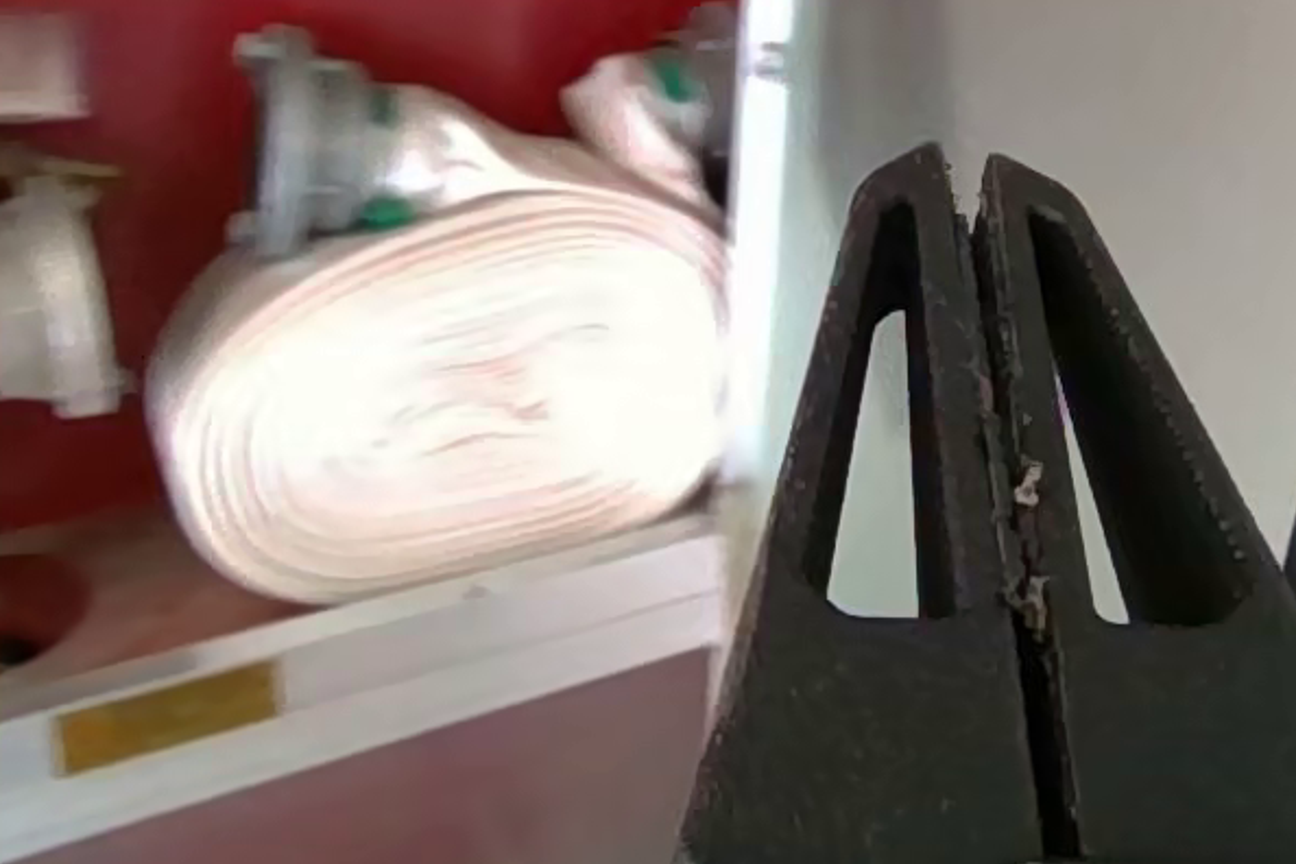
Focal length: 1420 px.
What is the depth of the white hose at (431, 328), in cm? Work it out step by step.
Real size ≈ 27.7 cm
Edge pixels: (148, 397), (723, 258)
Size in pixels = sqrt((723 - 148)^2 + (397 - 258)^2) = 592 px
Distance = focal length * real size / size in pixels = 1420 * 27.7 / 592 = 66.4 cm
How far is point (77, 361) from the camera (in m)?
0.59
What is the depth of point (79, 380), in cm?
60.0
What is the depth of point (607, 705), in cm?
76.5
